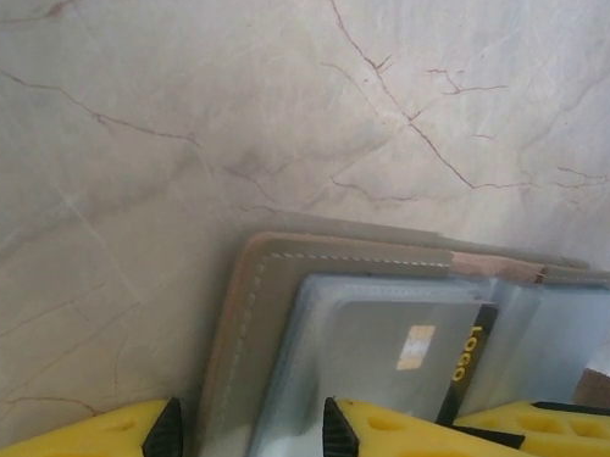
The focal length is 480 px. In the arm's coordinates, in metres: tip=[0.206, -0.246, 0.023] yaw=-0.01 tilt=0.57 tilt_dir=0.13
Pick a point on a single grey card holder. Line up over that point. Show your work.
Single grey card holder: at (258, 302)
Spot straight below the gripper: (247, 418)
Error right in the picture ≈ 0.003 m
Error up in the picture ≈ 0.025 m
Picture right, in the arm's axes = (cos(yaw), sin(yaw)) = (cos(-0.01), sin(-0.01)) = (1.000, -0.010)
Picture up, in the arm's axes = (-sin(yaw), cos(yaw)) = (0.010, 1.000)
Move = error right * picture right + error up * picture up = 0.003 * (1.000, -0.010) + 0.025 * (0.010, 1.000) = (0.003, 0.025) m
New position = tip + move = (0.206, -0.246) + (0.003, 0.025) = (0.209, -0.221) m
Distance to move = sqrt(0.003^2 + 0.025^2) = 0.025 m
Already lined up (within 0.02 m)? 0.025 >= 0.02, so no
